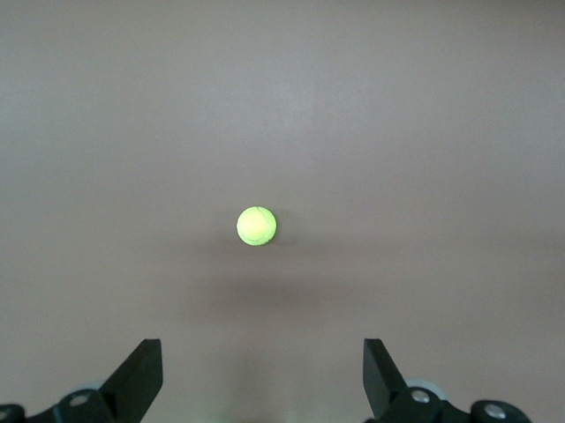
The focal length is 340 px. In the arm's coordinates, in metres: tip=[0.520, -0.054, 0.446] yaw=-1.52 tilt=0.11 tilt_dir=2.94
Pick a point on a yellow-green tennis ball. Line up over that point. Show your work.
Yellow-green tennis ball: pixel (256, 222)
Spot straight below the gripper: (286, 201)
Error right in the picture ≈ -0.047 m
Error up in the picture ≈ -0.026 m
Picture right, in the arm's axes = (cos(yaw), sin(yaw)) = (cos(-1.52), sin(-1.52)) = (0.051, -0.999)
Picture up, in the arm's axes = (-sin(yaw), cos(yaw)) = (0.999, 0.051)
Move = error right * picture right + error up * picture up = -0.047 * (0.051, -0.999) + (-0.026) * (0.999, 0.051) = (-0.028, 0.046) m
Target = tip + move = (0.520, -0.054) + (-0.028, 0.046) = (0.492, -0.008) m
Distance to move = sqrt((-0.028)^2 + 0.046^2) = 0.054 m
Lined up already (within 0.02 m)? 0.054 >= 0.02, so no
